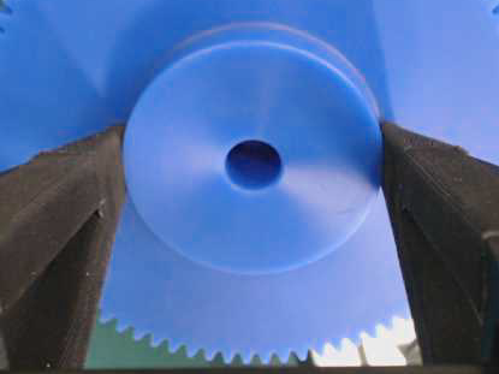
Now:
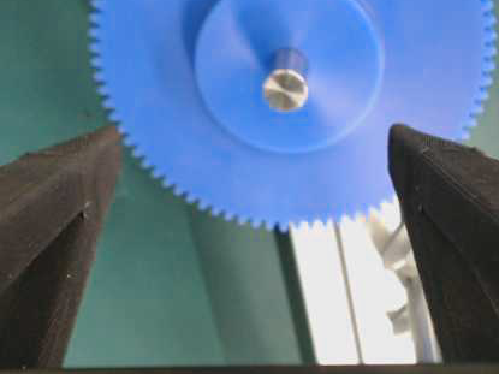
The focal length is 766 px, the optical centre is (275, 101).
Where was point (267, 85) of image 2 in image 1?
moved
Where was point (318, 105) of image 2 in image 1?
moved
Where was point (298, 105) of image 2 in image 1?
moved
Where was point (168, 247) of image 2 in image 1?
hidden
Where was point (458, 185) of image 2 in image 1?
on the gripper
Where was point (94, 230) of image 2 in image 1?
on the gripper
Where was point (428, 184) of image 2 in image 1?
on the gripper
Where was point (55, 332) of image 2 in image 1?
on the gripper
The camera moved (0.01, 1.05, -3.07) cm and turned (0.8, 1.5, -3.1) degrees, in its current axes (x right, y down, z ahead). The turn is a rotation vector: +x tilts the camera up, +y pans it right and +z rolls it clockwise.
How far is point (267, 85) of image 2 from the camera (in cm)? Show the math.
Same point in image 1: it moved, so can't triangulate
Estimated depth ≈ 20.4 cm
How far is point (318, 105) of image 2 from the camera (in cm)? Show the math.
Same point in image 1: it moved, so can't triangulate
Estimated depth ≈ 21.7 cm
